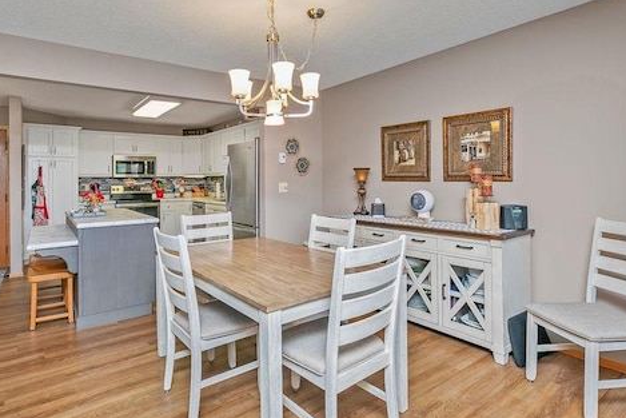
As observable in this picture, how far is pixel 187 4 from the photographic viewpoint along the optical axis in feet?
8.12

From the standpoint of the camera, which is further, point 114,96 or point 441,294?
point 114,96

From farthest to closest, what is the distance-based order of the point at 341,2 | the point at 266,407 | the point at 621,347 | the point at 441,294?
the point at 441,294 → the point at 341,2 → the point at 621,347 → the point at 266,407

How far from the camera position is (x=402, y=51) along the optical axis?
11.1ft

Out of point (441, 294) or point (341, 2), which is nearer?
point (341, 2)

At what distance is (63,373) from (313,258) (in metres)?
1.74

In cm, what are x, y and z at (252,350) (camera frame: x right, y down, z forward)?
(-44, 103, 286)

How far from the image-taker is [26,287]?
4.33 metres

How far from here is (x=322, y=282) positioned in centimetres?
185

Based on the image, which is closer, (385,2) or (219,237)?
(385,2)

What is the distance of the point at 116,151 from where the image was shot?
630cm

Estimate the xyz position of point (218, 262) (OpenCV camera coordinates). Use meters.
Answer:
(-0.55, 0.31, 2.28)

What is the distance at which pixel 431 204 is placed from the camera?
138 inches

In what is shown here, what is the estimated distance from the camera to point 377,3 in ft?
8.30

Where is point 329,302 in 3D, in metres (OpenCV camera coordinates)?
(0.07, 0.40, 1.72)

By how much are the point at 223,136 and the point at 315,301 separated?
4635 mm

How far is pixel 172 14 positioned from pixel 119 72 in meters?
1.10

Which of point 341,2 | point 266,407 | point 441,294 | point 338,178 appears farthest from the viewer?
point 338,178

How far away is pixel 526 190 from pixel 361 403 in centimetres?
194

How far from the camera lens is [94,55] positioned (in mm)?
3280

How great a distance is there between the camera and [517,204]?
300cm

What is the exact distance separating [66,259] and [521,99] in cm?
374

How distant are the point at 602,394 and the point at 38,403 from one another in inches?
123
